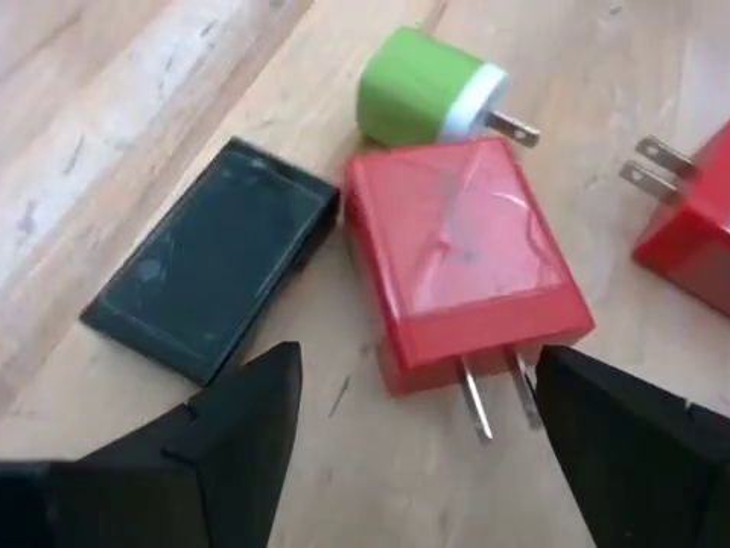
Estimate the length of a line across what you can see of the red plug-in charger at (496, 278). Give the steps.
True span ≈ 4.6 cm
Endpoints: (376, 308), (565, 262)
Apparent span = √((565 − 376)² + (308 − 262)²) = 195 px
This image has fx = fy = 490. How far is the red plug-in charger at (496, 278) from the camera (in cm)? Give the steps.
Distance from the camera = focal length × true span / apparent span = 490 × 4.6 / 195 = 11.6 cm
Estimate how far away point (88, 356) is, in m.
0.12
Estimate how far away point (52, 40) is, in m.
0.17
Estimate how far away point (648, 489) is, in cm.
6.8
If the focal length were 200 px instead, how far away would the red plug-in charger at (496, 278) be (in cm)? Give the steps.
Distance from the camera = focal length × true span / apparent span = 200 × 4.6 / 195 = 4.7 cm
